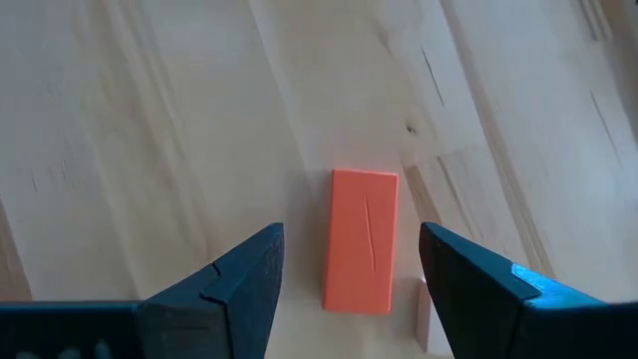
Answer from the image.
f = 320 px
- camera depth of the red bar: 13.5 centimetres
- width of the red bar: 2.8 centimetres
- the red bar longest dimension: 6.0 centimetres
